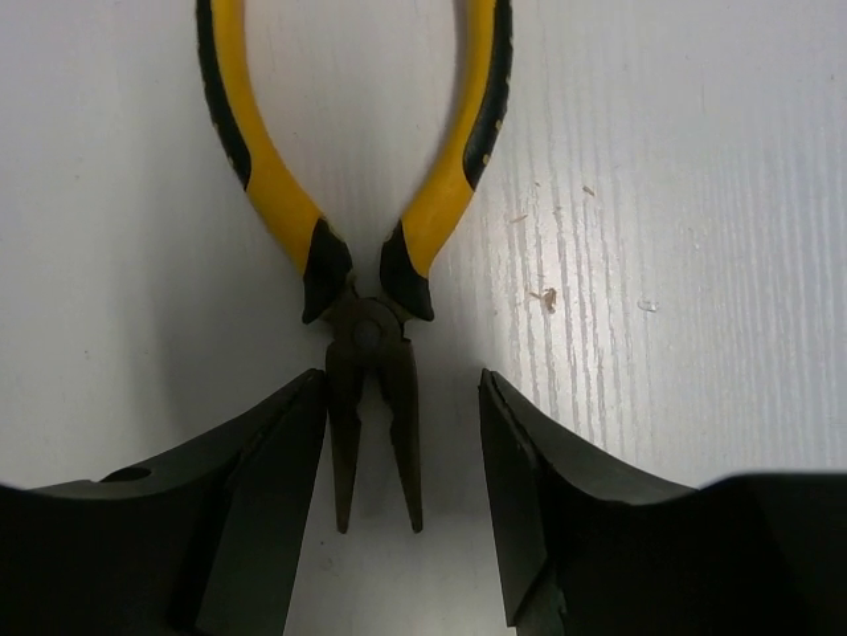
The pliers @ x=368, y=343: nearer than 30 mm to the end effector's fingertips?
yes

